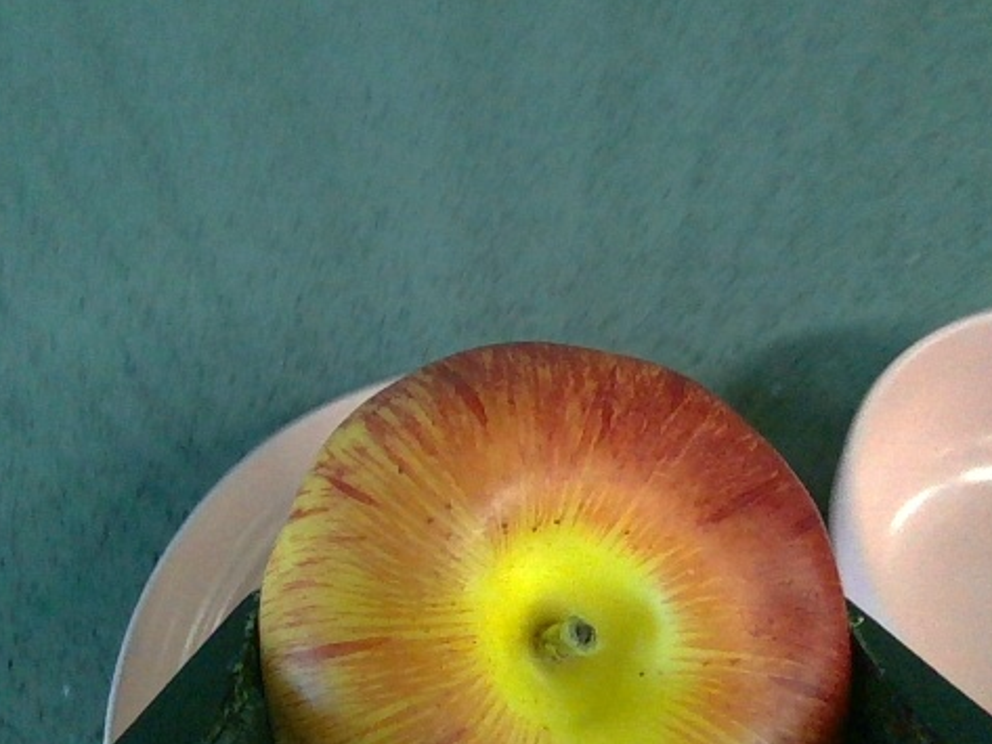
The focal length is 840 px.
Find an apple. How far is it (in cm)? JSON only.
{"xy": [556, 654], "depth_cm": 8.4}
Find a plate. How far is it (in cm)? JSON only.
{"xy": [210, 566], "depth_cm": 24.0}
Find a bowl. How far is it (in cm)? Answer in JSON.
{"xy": [976, 510], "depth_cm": 25.7}
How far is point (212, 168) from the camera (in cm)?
34.6
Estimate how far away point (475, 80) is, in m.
0.363
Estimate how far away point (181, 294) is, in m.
0.315
